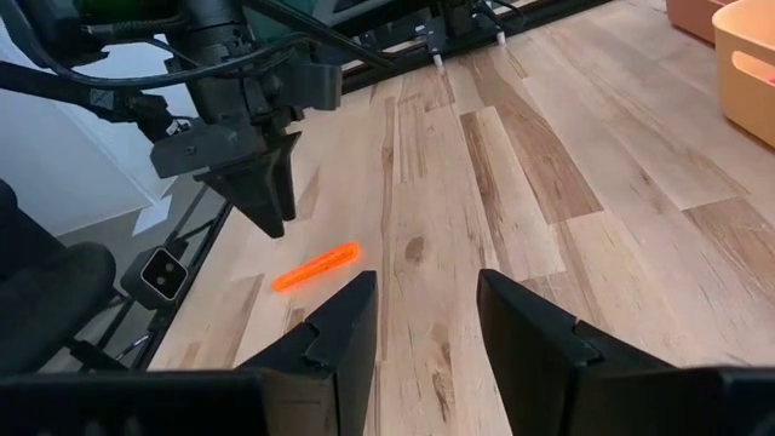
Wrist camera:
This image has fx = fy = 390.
Prompt: Which way is the yellow bin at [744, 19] from the fingertips, left or right, and how far? [cm] A rough figure will do.
Response: right by 27 cm

Prompt: From the tips of the fingers, how far forward along the approach axis is the yellow bin? [cm] A rough figure will do.
Response: 25 cm

